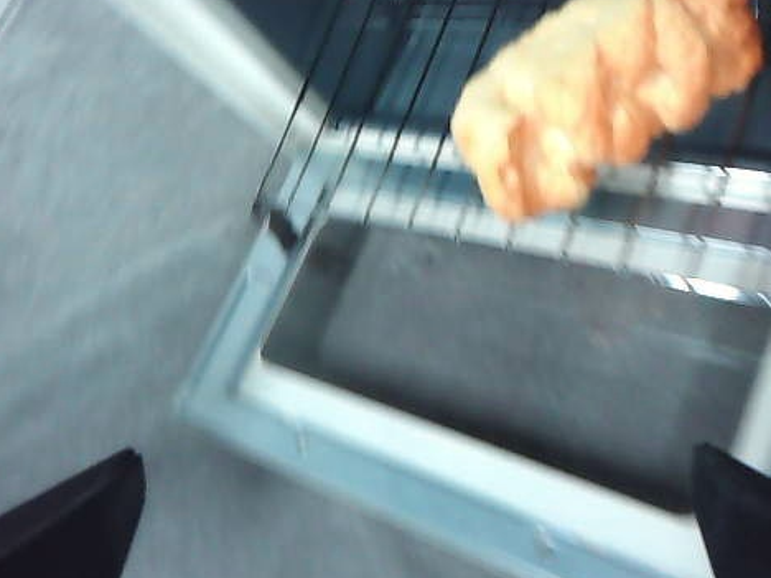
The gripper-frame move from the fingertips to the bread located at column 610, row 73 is 6.1cm right, 5.2cm up and 13.9cm forward.
